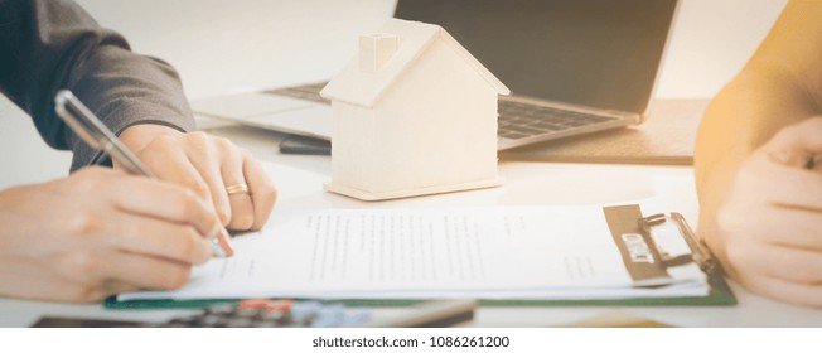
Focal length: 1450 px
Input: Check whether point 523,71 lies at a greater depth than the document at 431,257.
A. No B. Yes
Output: B
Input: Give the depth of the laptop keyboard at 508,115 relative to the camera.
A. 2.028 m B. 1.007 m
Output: B
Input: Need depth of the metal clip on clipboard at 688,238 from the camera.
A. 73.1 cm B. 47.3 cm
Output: A
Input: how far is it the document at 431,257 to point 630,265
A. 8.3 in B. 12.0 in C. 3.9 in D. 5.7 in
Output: C
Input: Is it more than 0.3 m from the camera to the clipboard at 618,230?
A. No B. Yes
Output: B
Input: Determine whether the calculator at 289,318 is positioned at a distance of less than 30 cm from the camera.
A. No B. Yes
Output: A
